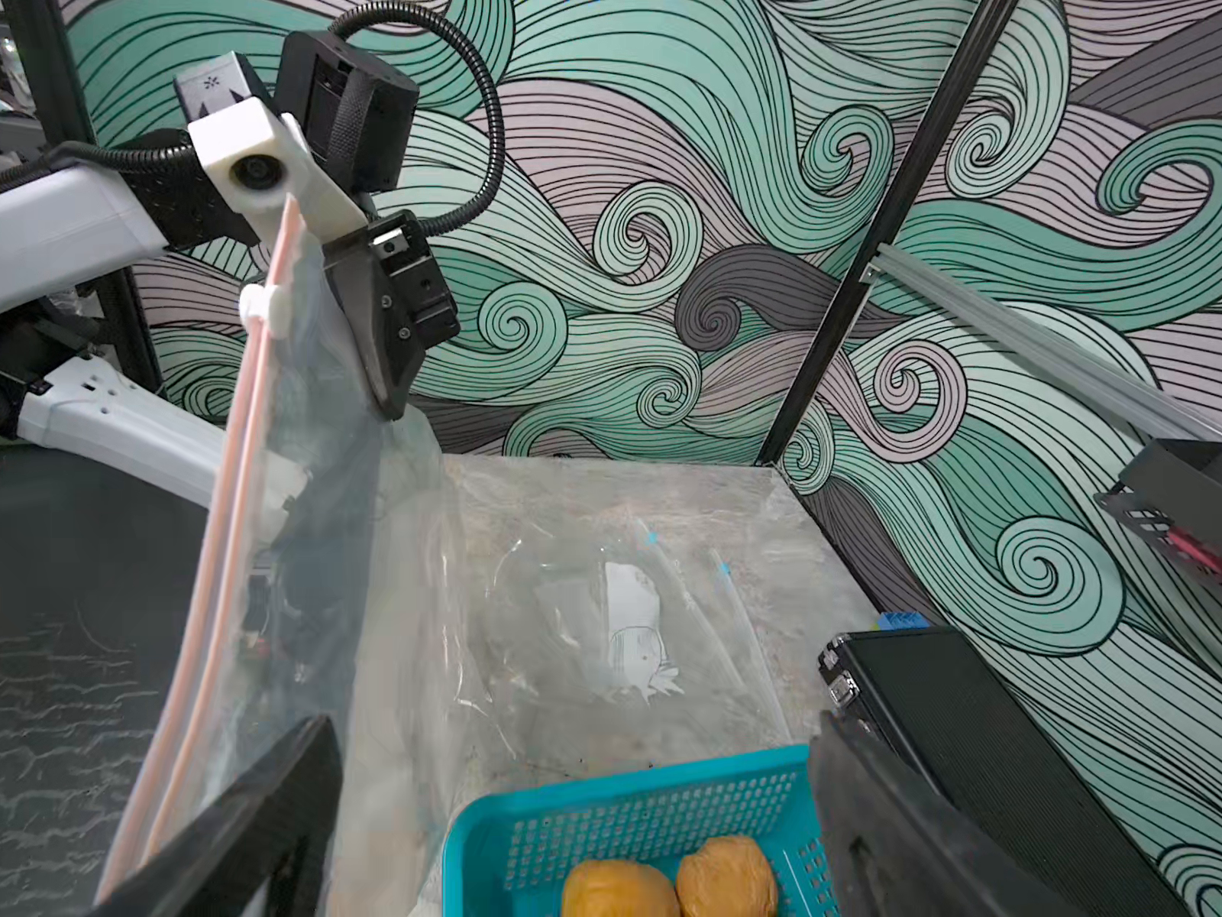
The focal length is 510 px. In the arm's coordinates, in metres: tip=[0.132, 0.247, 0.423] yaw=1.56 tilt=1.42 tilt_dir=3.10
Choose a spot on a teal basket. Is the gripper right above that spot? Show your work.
Teal basket: at (625, 802)
Spot straight below the gripper: below the picture
Offset right in the picture ≈ 0.118 m
Offset up in the picture ≈ 0.134 m
Picture right, in the arm's axes = (cos(yaw), sin(yaw)) = (cos(1.56), sin(1.56)) = (0.011, 1.000)
Picture up, in the arm's axes = (-sin(yaw), cos(yaw)) = (-1.000, 0.011)
Move = offset right × picture right + offset up × picture up = 0.118 × (0.011, 1.000) + 0.134 × (-1.000, 0.011) = (-0.133, 0.119) m
Goal = tip + move = (0.132, 0.247) + (-0.133, 0.119) = (-0.001, 0.366) m
Length of the move = √((-0.133)² + 0.119²) = 0.178 m
Lined up (within 0.02 m)? 0.178 ≥ 0.02, so no
